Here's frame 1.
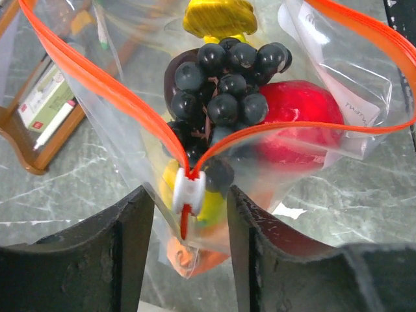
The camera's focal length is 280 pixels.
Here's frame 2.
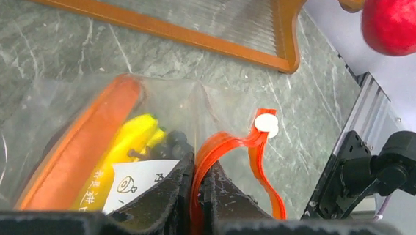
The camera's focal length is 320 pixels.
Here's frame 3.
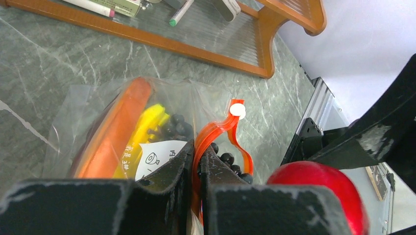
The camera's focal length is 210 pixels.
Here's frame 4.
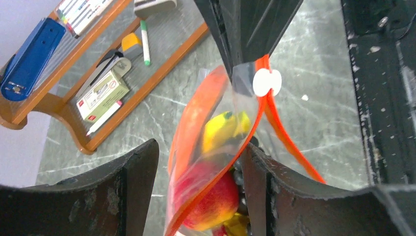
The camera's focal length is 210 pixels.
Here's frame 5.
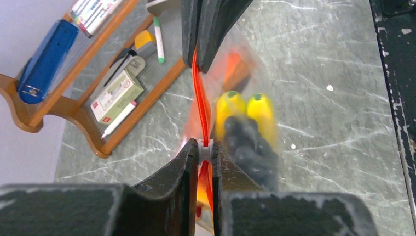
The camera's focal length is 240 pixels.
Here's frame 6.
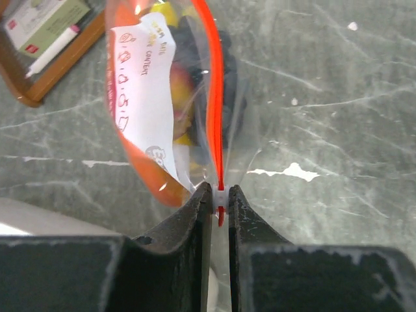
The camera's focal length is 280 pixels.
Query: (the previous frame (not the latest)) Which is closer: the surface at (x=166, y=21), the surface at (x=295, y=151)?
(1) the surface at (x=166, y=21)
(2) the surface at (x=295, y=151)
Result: 2
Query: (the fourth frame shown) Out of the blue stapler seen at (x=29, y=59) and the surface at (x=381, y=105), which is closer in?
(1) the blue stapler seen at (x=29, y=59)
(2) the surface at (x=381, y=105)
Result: 2
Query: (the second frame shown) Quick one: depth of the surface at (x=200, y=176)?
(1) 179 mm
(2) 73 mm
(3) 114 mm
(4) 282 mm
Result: 3
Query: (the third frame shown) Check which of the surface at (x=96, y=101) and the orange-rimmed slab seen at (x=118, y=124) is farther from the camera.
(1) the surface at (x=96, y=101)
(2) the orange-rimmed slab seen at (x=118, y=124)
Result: 1
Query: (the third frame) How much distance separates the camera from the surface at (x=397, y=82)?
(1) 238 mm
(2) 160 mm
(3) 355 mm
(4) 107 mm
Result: 2
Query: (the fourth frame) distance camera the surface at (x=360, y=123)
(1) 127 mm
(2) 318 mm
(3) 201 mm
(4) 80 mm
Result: 2
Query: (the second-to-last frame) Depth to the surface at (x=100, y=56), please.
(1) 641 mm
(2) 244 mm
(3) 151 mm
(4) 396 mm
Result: 1
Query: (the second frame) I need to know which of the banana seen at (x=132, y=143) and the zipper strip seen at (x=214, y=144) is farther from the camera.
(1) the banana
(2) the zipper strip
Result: 1
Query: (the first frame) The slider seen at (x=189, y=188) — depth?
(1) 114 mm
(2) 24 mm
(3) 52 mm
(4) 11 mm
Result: 1
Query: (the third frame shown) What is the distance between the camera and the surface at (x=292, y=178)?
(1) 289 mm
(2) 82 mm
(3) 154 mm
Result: 3
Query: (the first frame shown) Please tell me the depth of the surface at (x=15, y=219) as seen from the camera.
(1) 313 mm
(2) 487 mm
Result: 2
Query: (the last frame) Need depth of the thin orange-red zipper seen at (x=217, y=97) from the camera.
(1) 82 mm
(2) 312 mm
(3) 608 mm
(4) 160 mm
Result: 4
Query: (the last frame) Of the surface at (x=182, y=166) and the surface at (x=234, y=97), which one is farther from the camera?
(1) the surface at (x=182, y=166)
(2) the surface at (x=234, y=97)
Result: 2
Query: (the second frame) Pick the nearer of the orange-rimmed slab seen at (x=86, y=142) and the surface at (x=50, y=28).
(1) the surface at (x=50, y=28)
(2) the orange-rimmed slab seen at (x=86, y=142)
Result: 2
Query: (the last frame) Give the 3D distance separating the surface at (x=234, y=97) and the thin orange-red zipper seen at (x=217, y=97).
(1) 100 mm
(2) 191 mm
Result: 2
